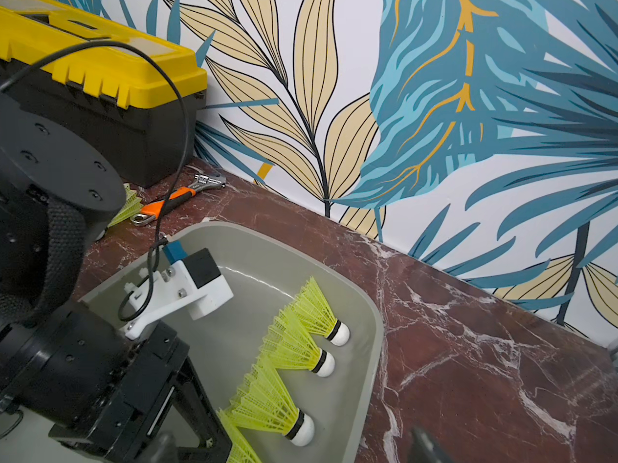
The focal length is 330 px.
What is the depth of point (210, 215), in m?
0.54
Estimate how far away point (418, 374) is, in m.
0.40
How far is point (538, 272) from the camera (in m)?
0.55
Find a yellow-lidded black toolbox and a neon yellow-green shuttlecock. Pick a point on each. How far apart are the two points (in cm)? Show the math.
Yellow-lidded black toolbox: pixel (98, 91), depth ≈ 44.4 cm
Neon yellow-green shuttlecock: pixel (290, 349), depth ≈ 33.0 cm
Difference in the image plane ≈ 39.3 cm
Depth difference = 44.4 - 33.0 = 11.4 cm
Straight-line distance = √(difference in the image plane² + depth difference²) = √(39.3² + 11.4²) = 40.9 cm
